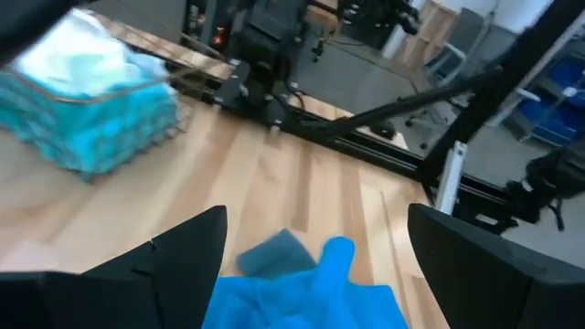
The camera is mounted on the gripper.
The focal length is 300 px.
### What up/down adjustment of the end effector, in its own frame, centers it on the bright blue cloth @ (309, 300)? (Unit: inches) Tell me briefly.
Looks like 5.0 inches down.

### what sideways move puts the gripper in line with the basket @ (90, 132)? (Unit: inches) Tell me briefly.
8.5 inches to the left, approximately.

### Determine the axial distance between the fingertips and the bright blue cloth @ (309, 300). (Unit: inches) Tell me briefly.
3.6 inches forward.

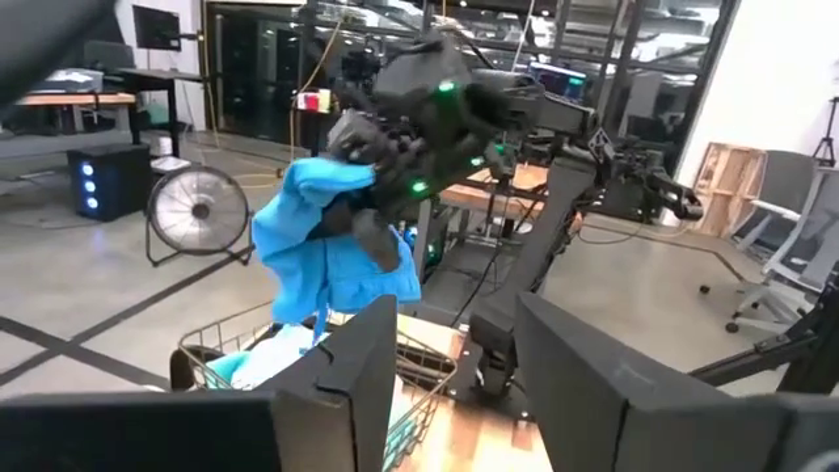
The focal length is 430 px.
### what sideways move puts the gripper in line with the bright blue cloth @ (331, 275)? (Unit: inches) Tell me briefly.
4.0 inches to the left, approximately.

### Determine the axial distance between the fingertips and the bright blue cloth @ (331, 275). (Unit: inches) Tell me briefly.
11.2 inches forward.

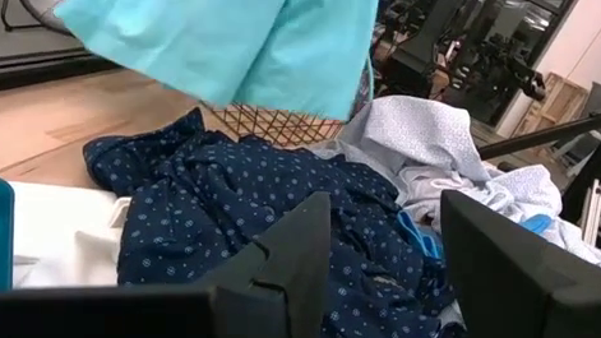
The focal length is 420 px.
### what sideways move puts the gripper in line with the dark cloth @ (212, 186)? (Unit: inches) Tell me briefly.
4.3 inches to the left, approximately.

### Determine the axial distance between the fingertips and the dark cloth. (Unit: inches) Tell me briefly.
6.6 inches forward.

